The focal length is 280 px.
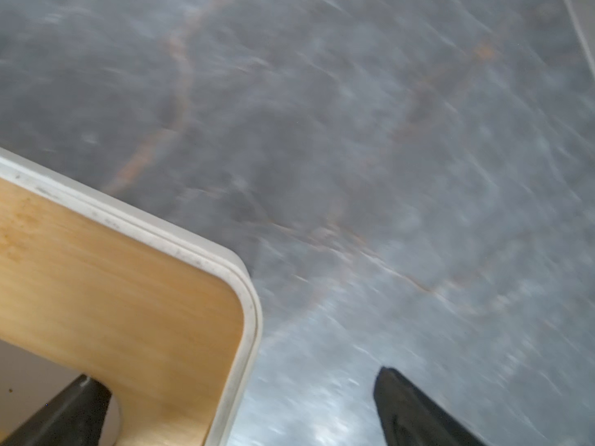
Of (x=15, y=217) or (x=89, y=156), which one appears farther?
(x=89, y=156)

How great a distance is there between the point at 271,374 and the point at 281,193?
0.088 m

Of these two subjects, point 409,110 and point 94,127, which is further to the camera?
point 409,110

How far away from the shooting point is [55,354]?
6.9cm

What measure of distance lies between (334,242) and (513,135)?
116 millimetres

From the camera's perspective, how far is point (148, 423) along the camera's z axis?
75 millimetres

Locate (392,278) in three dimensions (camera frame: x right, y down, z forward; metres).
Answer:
(0.049, 0.028, 0.160)

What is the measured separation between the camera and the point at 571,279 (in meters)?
0.183

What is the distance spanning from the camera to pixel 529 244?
0.583ft

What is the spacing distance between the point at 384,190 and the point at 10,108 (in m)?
0.199

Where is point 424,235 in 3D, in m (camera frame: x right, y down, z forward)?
(0.067, 0.007, 0.165)

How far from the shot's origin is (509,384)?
0.172 m

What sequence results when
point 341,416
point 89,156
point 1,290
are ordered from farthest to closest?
1. point 341,416
2. point 89,156
3. point 1,290

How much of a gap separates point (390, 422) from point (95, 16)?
8.32 inches

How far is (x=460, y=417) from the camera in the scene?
0.542 feet

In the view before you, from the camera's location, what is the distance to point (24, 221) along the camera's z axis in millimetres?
67

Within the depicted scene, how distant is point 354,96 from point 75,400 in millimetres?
169

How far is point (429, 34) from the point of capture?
0.555 feet

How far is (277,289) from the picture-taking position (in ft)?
0.477

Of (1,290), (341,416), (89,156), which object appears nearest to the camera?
(1,290)

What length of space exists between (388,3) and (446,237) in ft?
0.408

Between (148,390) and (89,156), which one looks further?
(89,156)

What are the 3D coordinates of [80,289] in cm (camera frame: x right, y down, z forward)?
(-6.3, 1.8, 7.0)
